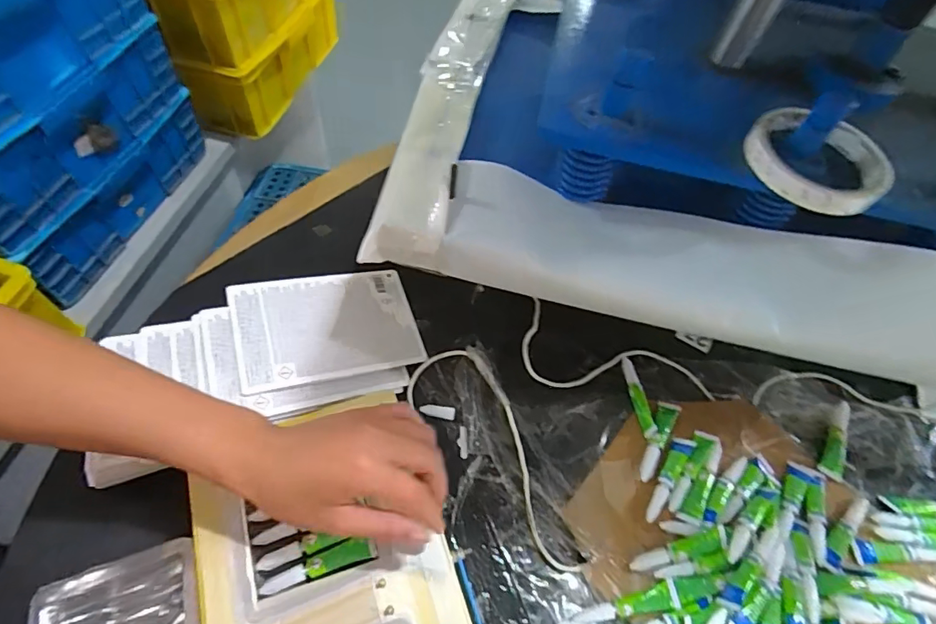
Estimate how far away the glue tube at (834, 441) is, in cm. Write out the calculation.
Edge pixels: (844, 401), (829, 478)
Actual size ~ 7.5 cm
Size in pixels = sqrt((844 - 829)**2 + (478 - 401)**2) = 78 px
Focal length ~ 490 px
Depth = focal length * actual size / size in pixels = 490 * 7.5 / 78 = 47.1 cm
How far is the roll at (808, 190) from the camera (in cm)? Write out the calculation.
Edge pixels: (750, 128), (885, 195)
Actual size ~ 10.6 cm
Size in pixels = sqrt((885 - 750)**2 + (195 - 128)**2) = 151 px
Depth = focal length * actual size / size in pixels = 490 * 10.6 / 151 = 34.4 cm
